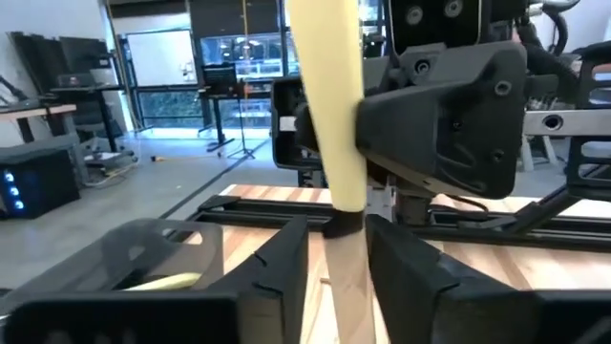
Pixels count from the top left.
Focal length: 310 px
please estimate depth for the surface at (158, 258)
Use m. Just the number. 0.405
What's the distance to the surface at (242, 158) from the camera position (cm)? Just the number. 373.9
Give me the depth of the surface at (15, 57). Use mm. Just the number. 3206
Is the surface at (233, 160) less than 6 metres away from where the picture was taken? yes
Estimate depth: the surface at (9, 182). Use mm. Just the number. 2461
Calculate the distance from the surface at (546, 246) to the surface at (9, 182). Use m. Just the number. 3.411
